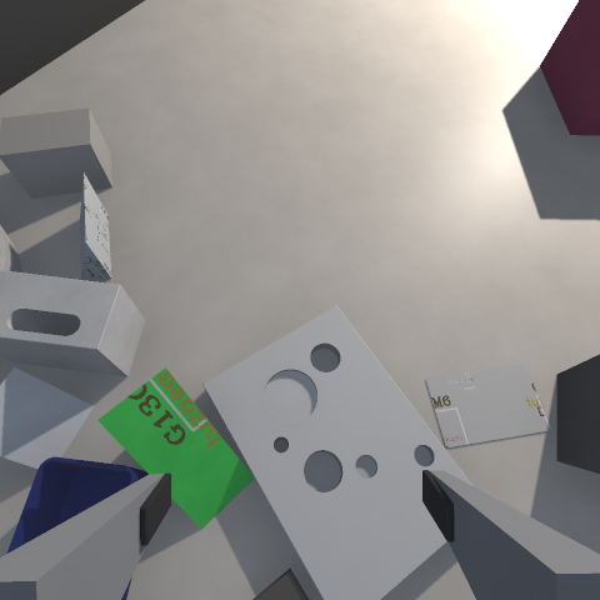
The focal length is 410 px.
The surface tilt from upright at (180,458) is 47°.
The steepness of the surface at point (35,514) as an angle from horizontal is 90°.
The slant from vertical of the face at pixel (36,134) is 90°.
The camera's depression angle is 63°.
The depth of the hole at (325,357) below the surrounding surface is 0.5 inches.
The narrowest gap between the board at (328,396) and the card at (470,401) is 0.3 inches.
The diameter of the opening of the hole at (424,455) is 0.6 inches.
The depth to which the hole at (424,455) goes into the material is 0.3 inches.
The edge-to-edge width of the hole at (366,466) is 0.6 inches.
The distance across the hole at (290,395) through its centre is 1.6 inches.
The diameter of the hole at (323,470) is 1.0 inches.
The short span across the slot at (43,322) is 0.6 inches.
